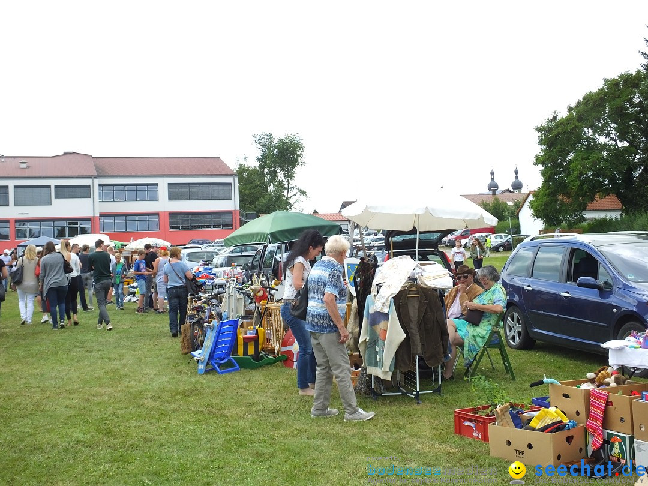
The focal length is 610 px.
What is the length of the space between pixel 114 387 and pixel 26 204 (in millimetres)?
56400

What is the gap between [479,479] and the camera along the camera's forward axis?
418cm

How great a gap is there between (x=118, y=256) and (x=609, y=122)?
113ft

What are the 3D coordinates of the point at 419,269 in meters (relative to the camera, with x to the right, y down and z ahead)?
(1.04, 0.29, 6.58)

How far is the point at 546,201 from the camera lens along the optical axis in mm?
44281

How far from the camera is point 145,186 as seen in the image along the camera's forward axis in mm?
61125

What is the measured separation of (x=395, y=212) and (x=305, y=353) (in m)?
2.08

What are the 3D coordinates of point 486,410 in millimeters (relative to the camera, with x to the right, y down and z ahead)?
(1401, 1442, 5215)

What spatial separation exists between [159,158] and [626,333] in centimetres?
6282

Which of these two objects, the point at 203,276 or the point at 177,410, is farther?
the point at 203,276

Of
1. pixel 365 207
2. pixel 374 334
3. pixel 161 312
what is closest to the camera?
pixel 374 334

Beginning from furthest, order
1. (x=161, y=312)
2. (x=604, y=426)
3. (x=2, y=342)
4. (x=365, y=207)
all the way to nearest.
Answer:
(x=161, y=312), (x=2, y=342), (x=365, y=207), (x=604, y=426)

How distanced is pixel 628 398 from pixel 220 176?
199ft

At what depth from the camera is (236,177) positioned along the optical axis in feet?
206

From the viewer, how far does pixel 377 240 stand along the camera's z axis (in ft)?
134

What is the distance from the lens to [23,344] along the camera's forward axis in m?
10.8

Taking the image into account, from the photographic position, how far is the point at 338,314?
222 inches

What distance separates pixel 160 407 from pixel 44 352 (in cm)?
453

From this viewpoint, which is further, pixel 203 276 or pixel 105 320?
pixel 203 276

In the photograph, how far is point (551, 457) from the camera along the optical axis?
4.20 metres

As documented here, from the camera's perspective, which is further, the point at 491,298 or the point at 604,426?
the point at 491,298

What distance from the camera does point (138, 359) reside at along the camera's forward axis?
9.30 meters

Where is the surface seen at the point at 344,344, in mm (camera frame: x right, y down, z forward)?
(193, 971, 5824)
